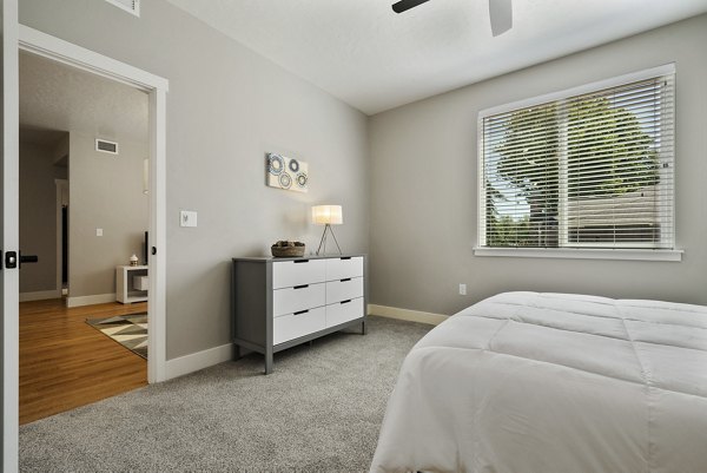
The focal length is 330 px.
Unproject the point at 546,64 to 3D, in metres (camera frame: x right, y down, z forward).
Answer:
(1.79, -1.60, 3.04)

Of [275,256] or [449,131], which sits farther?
[449,131]

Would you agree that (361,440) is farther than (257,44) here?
No

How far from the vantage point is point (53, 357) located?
8.89 feet

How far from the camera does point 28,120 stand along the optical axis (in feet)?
14.8

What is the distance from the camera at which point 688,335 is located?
3.89 feet

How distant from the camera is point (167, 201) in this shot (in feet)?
7.57

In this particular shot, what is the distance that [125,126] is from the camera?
15.9ft

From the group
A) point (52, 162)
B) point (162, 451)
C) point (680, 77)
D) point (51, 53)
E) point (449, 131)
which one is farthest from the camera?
point (52, 162)

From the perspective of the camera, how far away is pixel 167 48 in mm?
2322

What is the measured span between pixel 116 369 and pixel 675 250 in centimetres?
431

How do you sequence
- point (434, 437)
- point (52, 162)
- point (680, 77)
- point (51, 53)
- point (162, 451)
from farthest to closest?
point (52, 162) → point (680, 77) → point (51, 53) → point (162, 451) → point (434, 437)

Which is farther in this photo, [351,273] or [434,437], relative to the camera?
[351,273]

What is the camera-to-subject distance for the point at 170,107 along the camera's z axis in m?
2.33

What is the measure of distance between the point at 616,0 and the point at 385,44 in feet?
5.33

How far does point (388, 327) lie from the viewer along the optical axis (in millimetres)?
3596

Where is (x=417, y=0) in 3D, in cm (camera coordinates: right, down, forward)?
(36, -131, 182)

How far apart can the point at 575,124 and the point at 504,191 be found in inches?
31.7

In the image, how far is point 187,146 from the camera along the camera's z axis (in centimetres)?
242

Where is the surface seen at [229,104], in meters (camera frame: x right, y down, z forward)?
(-1.03, -1.09, 2.71)

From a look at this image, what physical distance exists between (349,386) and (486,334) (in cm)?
123

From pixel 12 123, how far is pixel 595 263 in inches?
144

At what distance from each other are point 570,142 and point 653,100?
1.93 ft
